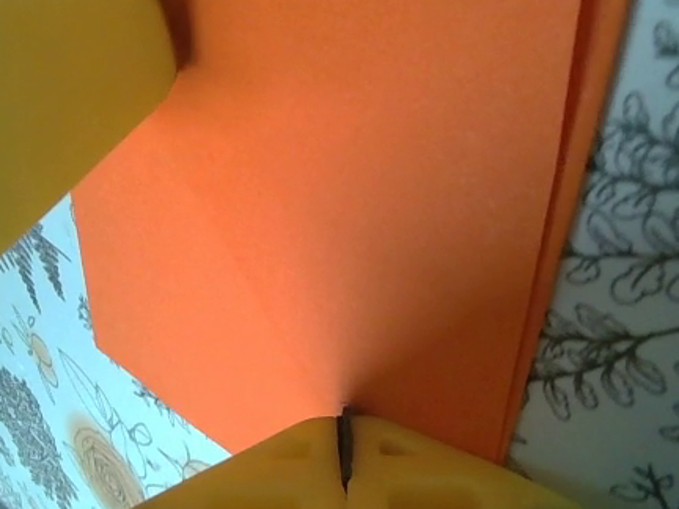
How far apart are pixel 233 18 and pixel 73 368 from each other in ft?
0.401

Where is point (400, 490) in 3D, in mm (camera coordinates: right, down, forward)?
(7, 27, 72)

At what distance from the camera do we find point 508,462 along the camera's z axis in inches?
3.08

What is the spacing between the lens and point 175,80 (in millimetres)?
88

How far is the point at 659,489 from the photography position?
66 millimetres

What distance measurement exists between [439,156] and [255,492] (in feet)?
0.142

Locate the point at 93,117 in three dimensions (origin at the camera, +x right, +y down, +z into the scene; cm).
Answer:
(-3.0, -1.7, 7.5)

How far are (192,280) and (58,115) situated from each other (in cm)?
4.2

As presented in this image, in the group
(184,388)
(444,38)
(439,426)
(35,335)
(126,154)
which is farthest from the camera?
(35,335)

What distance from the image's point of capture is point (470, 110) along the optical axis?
61 millimetres

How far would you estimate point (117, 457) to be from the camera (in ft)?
0.556

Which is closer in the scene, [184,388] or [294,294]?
[294,294]

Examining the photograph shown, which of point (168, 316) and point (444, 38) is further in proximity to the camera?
point (168, 316)

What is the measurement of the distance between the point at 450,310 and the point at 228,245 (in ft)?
0.127

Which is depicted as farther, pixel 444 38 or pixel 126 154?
pixel 126 154

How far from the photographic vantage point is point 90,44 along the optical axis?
7.1 cm

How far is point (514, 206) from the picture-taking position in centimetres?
6.2

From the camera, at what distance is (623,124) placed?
0.175 ft

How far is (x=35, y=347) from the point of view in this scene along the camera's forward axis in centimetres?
18.0

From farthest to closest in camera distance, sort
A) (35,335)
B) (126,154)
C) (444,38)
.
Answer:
(35,335), (126,154), (444,38)

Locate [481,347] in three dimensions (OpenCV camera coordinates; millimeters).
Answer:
(16, 11, 72)

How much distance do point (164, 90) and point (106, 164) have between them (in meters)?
0.034
